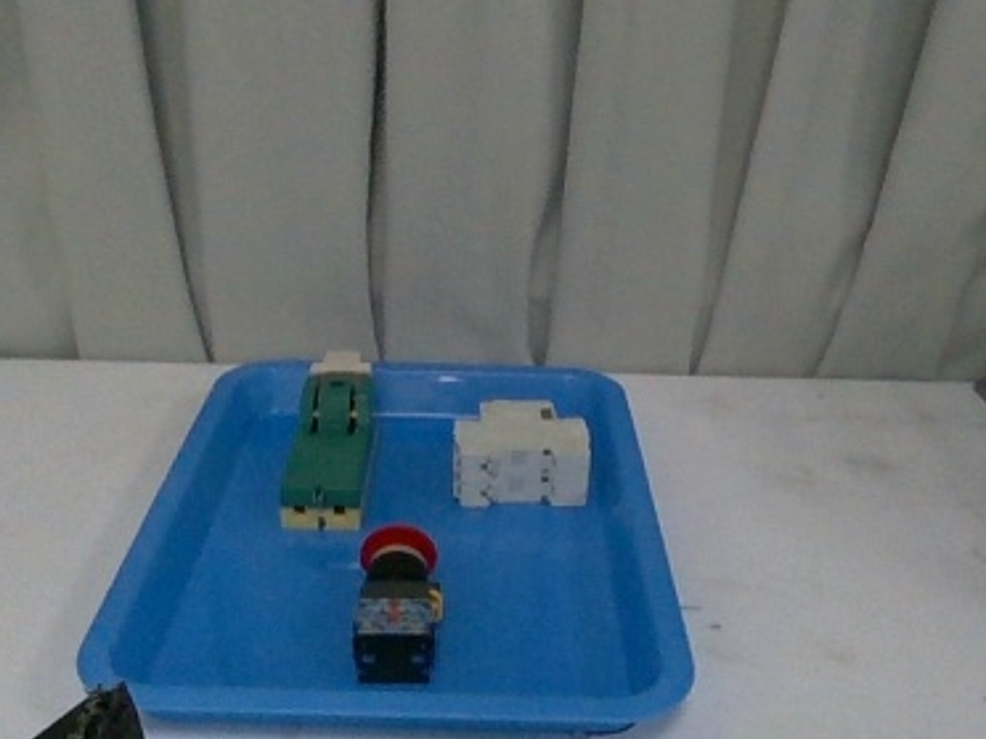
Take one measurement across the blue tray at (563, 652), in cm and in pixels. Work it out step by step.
Real size ≈ 26.4 cm
Edges: (137, 540), (667, 554)
Size in pixels = √((667 − 137)² + (554 − 540)²) = 530 px
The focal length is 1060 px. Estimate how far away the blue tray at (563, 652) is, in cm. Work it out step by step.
Distance = focal length × real size / size in pixels = 1060 × 26.4 / 530 = 52.8 cm
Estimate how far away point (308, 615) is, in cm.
52.9
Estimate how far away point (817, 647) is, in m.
0.519
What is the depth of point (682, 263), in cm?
70.2
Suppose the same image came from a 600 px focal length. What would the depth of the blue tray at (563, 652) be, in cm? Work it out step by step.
Distance = focal length × real size / size in pixels = 600 × 26.4 / 530 = 29.9 cm
